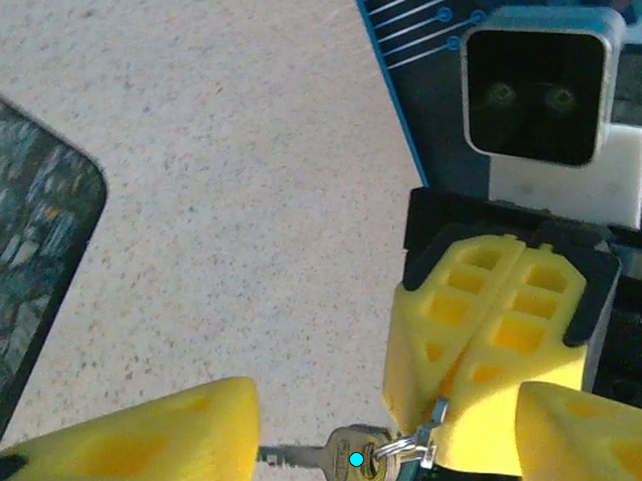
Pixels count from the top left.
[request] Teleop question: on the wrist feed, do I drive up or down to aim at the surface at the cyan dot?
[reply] down
